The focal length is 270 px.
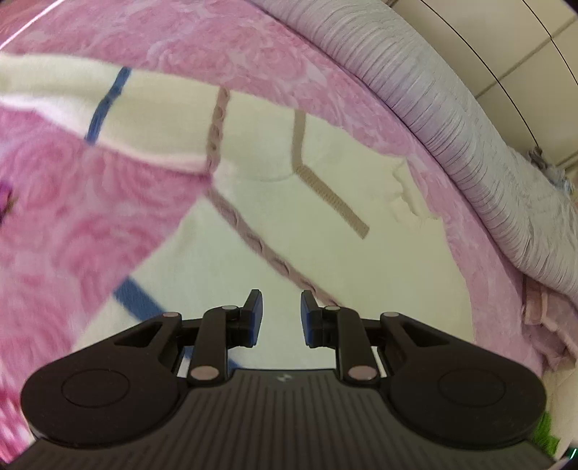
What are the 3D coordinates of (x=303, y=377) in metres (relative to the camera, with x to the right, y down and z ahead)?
(0.005, 0.036, 0.062)

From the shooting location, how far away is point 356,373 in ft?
0.20

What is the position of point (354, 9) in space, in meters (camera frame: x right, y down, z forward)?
(0.159, -0.500, 0.433)

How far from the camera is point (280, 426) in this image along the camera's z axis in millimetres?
45

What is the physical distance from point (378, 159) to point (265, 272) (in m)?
0.29

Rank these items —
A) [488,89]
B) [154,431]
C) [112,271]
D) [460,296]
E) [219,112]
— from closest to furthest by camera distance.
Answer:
[154,431] → [112,271] → [219,112] → [460,296] → [488,89]

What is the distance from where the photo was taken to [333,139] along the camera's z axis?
0.38m

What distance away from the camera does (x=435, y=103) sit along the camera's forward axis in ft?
1.48

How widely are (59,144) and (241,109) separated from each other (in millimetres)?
228

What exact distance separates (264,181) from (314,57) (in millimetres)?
338

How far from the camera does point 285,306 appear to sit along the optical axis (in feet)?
0.81

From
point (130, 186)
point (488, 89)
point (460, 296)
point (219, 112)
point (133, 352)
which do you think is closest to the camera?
point (133, 352)

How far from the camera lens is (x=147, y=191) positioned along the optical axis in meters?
0.23

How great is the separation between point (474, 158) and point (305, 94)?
0.40 metres

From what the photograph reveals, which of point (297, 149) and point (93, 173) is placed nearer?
point (93, 173)

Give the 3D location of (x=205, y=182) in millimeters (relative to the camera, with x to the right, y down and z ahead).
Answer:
(-78, -53, 264)

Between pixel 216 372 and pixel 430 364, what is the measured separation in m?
0.06

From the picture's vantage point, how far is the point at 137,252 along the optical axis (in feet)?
0.68

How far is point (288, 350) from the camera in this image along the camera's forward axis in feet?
0.76

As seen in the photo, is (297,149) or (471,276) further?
(471,276)

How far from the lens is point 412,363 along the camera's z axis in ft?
0.20

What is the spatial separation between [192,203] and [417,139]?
1.619 ft
